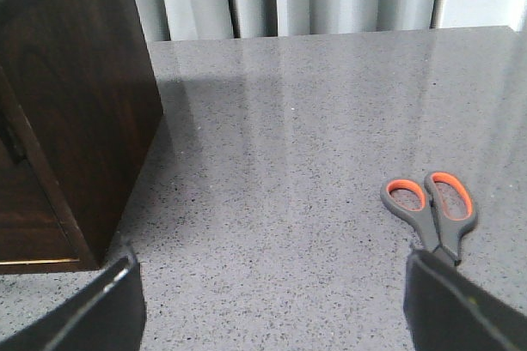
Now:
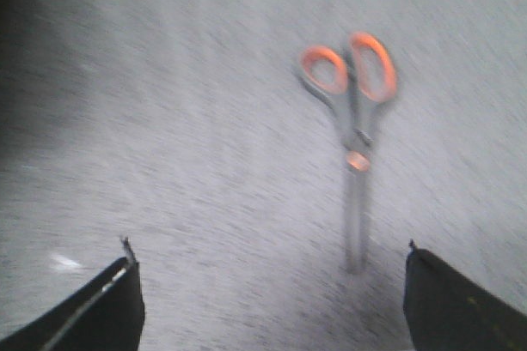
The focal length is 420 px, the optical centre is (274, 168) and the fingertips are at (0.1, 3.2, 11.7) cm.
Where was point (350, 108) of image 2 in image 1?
[431, 225]
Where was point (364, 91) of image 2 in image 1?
[444, 213]
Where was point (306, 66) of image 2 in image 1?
[389, 193]
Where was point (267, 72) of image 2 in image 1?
[354, 196]
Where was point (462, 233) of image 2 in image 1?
out of view
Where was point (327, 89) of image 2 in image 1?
[408, 208]
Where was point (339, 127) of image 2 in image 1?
[420, 240]
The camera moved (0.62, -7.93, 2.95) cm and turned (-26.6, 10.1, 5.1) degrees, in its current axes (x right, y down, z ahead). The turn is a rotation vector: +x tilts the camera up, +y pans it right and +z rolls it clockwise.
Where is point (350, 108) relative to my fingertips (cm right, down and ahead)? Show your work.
Same point in image 1: (431, 225)
Lens distortion: small
With the camera's turn undone = (431, 225) rotated by (26.6, -10.1, -5.1) degrees = (351, 15)
Disparity in y = 15 - 108 = -93 px
Pixels from centre = 15 - 168 = -153 px
Depth = (focal length × move down - pixels from centre × move ahead) / disparity = (420 × (-7.93) - (-153) × 2.95) / (-93) = (-3330.6 - (-451.35)) / (-93) = -2879.25 / (-93) = 31.0 cm
Right of the camera = (x - centre x) × depth / focal length = (350 - 274) × 31.0 / 420 = 5.6 cm
Down from the camera = (y - centre y) × depth / focal length = (108 - 168) × 31.0 / 420 = -4.4 cm
From the fingertips = (right, down, depth) - fingertips = (5.6, -4.4, 31.0) - (0.1, 3.2, 11.7) = (5.5, -7.6, 19.3) cm
Would closing now pinch that exact spot? no
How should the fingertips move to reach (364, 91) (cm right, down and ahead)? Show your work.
Same point in image 1: (444, 213)
Lens distortion: small
With the camera's turn undone = (444, 213) rotated by (26.6, -10.1, -5.1) degrees = (364, 1)
Disparity in y = 1 - 91 = -90 px
Pixels from centre = 1 - 168 = -167 px
Depth = (focal length × move down - pixels from centre × move ahead) / disparity = (420 × (-7.93) - (-167) × 2.95) / (-90) = (-3330.6 - (-492.65)) / (-90) = -2837.95 / (-90) = 31.5 cm
Right of the camera = (x - centre x) × depth / focal length = (364 - 274) × 31.5 / 420 = 6.8 cm
Down from the camera = (y - centre y) × depth / focal length = (91 - 168) × 31.5 / 420 = -5.8 cm
From the fingertips = (right, down, depth) - fingertips = (6.8, -5.8, 31.5) - (0.1, 3.2, 11.7) = (6.7, -9.0, 19.8) cm
Would closing now pinch that exact spot? no
